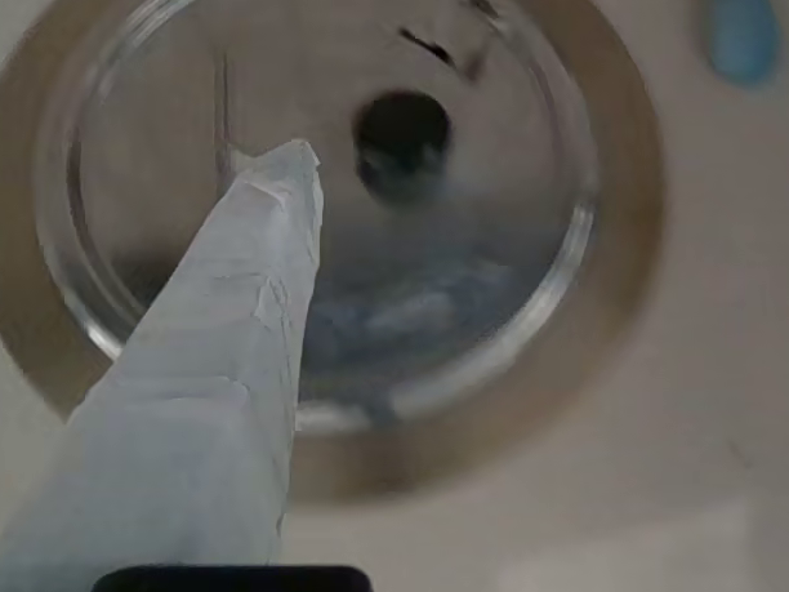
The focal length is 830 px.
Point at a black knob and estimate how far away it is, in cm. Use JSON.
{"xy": [401, 136], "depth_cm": 38.1}
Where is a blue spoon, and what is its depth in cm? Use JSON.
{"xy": [734, 5], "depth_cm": 43.7}
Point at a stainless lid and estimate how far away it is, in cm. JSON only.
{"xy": [472, 245], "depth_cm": 38.3}
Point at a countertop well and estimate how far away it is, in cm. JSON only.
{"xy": [620, 245], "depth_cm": 38.9}
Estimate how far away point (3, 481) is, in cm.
32.1
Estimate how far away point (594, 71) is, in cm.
42.0
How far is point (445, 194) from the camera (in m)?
0.390
